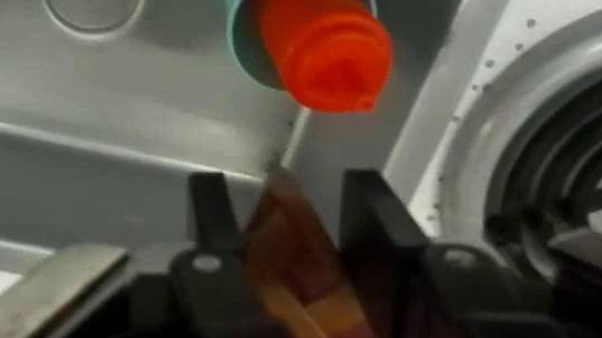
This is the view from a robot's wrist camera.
[request] how far away is pixel (524, 299) from the camera in this shot
a. 13 centimeters
b. 2 centimeters
c. 3 centimeters
d. 7 centimeters
[reply] a
[request] How far is pixel (125, 72) located from pixel (100, 182)?
a. 43 centimeters
b. 21 centimeters
c. 5 centimeters
d. 10 centimeters
[reply] c
[request] What depth does the camera see pixel (50, 280) at?
a. 6 centimeters
b. 11 centimeters
c. 2 centimeters
d. 3 centimeters
[reply] b
[request] Is pixel (404, 136) set back farther from the camera than pixel (401, 225)?
a. Yes
b. No
[reply] a
[request] Which lies at a shorter distance from the camera: pixel (462, 67) or pixel (100, 182)?
a. pixel (100, 182)
b. pixel (462, 67)
[reply] b
[request] Need depth of pixel (125, 72) from the camera.
a. 34 centimeters
b. 22 centimeters
[reply] a
